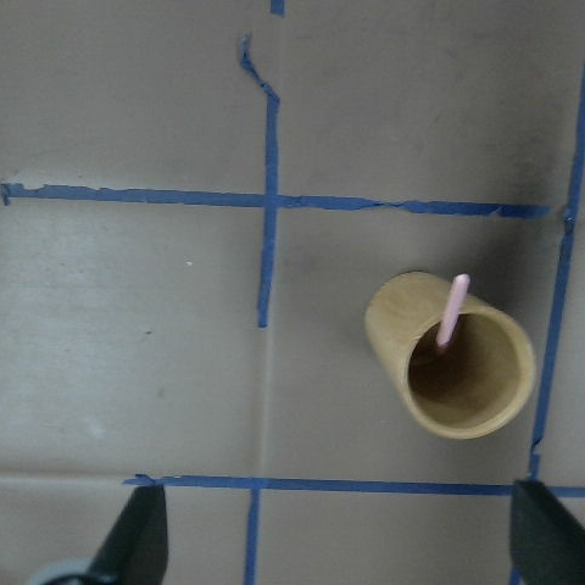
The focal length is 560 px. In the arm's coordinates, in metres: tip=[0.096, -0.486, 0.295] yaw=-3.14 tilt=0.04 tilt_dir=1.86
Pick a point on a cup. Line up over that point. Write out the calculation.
Cup: at (463, 390)
Going straight down, the gripper lands at: (305, 315)
Gap right in the image ≈ 0.110 m
Gap up in the image ≈ -0.044 m
Image right, in the arm's axes = (cos(yaw), sin(yaw)) = (cos(-3.14), sin(-3.14)) = (-1.000, -0.002)
Image up, in the arm's axes = (-sin(yaw), cos(yaw)) = (0.002, -1.000)
Move = gap right × image right + gap up × image up = 0.110 × (-1.000, -0.002) + (-0.044) × (0.002, -1.000) = (-0.110, 0.044) m
Goal = tip + move = (0.096, -0.486) + (-0.110, 0.044) = (-0.014, -0.442) m
Length of the move = √((-0.110)² + 0.044²) = 0.118 m
Lined up already (within 0.02 m)? 0.118 ≥ 0.02, so no
